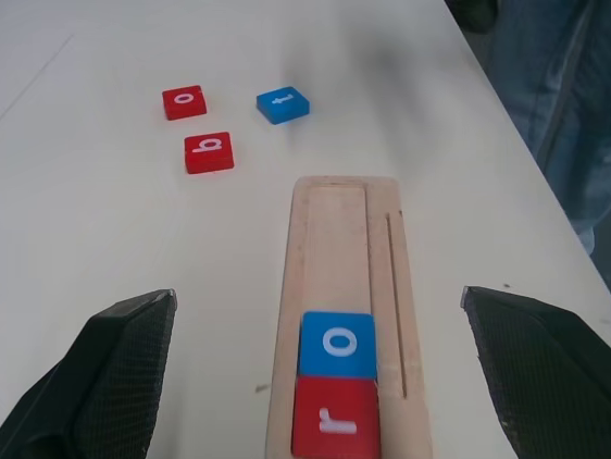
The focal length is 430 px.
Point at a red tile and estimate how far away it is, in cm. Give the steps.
Pixel: (184, 102)
Opposite edges: (164, 106), (203, 98)
Span in the image = sqrt((203 - 164)^2 + (106 - 98)^2) = 40 px
Physical span: about 2.7 cm
Distance from the camera = focal length * physical span / span in the image = 430 * 2.7 / 40 = 29.0 cm
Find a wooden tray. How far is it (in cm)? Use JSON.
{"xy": [346, 261], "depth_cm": 20.4}
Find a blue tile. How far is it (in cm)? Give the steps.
Pixel: (339, 342)
Opposite edges: (301, 343), (376, 346)
Span in the image = sqrt((376 - 301)^2 + (346 - 343)^2) = 75 px
Physical span: about 2.9 cm
Distance from the camera = focal length * physical span / span in the image = 430 * 2.9 / 75 = 16.6 cm
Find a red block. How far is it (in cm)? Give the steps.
Pixel: (336, 410)
Opposite edges: (293, 418), (379, 421)
Span in the image = sqrt((379 - 293)^2 + (421 - 418)^2) = 86 px
Physical span: about 3.0 cm
Distance from the camera = focal length * physical span / span in the image = 430 * 3.0 / 86 = 15.0 cm
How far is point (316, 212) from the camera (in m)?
0.23
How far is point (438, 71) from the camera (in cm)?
32.2
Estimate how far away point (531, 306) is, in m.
0.08
